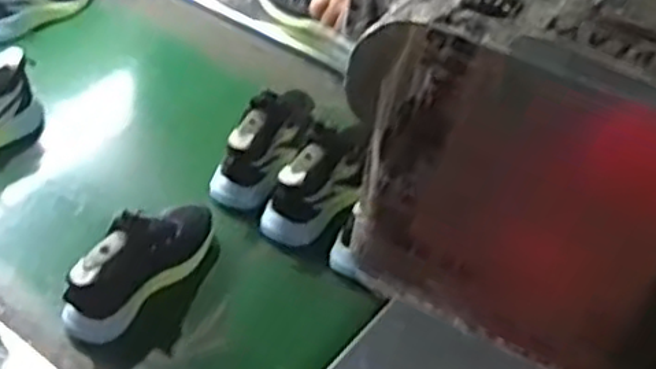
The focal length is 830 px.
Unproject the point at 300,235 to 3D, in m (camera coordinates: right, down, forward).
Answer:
(-0.043, 0.075, 1.230)

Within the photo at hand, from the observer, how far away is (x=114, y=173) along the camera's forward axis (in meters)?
1.307

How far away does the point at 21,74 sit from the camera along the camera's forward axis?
1.298 meters

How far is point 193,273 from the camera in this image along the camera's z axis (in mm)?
1176

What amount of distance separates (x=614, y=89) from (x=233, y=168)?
0.814 metres

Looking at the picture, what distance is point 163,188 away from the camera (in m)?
1.302

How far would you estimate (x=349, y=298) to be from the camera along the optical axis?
117.6 cm

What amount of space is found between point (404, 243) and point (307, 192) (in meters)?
0.630

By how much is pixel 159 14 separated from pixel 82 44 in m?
0.165

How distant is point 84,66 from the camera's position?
153.6 cm

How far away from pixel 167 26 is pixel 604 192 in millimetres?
1185

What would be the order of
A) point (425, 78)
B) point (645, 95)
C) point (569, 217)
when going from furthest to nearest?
point (569, 217), point (425, 78), point (645, 95)

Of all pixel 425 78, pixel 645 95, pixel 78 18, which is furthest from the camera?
pixel 78 18

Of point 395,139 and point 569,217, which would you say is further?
point 569,217

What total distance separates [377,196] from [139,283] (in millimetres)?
617

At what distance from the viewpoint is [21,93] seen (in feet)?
4.275

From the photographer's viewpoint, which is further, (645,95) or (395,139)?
(395,139)

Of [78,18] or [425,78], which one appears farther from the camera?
[78,18]

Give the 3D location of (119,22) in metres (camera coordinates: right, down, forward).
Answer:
(-0.402, -0.310, 1.599)

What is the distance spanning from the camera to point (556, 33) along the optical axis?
48.3cm

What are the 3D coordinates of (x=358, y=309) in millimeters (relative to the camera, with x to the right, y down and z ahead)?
(39, 171, 1151)

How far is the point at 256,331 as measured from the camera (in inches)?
43.89

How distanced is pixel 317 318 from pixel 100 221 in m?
0.360
